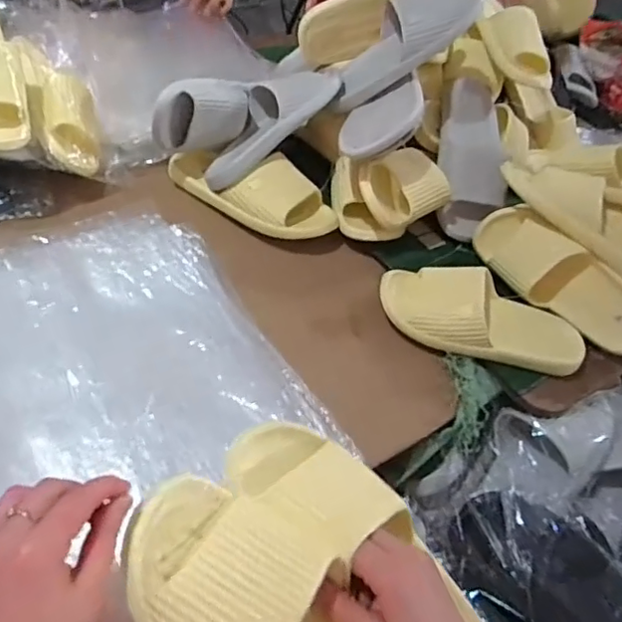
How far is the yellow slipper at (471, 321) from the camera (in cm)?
71.8
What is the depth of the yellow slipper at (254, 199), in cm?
81.1
